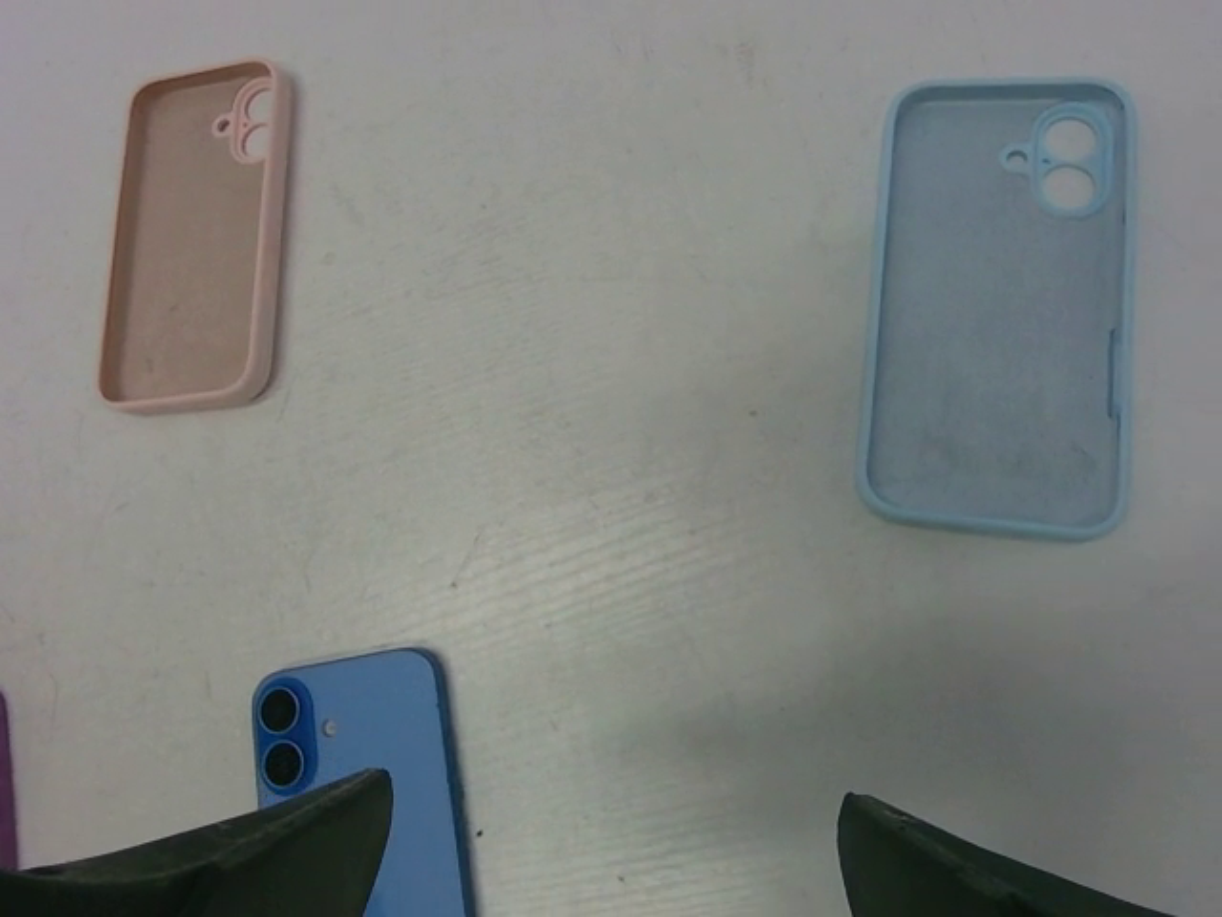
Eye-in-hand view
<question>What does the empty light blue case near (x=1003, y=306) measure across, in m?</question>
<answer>roughly 0.071 m</answer>
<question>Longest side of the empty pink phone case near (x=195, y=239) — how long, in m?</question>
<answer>roughly 0.124 m</answer>
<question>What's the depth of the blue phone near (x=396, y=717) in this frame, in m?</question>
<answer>roughly 0.249 m</answer>
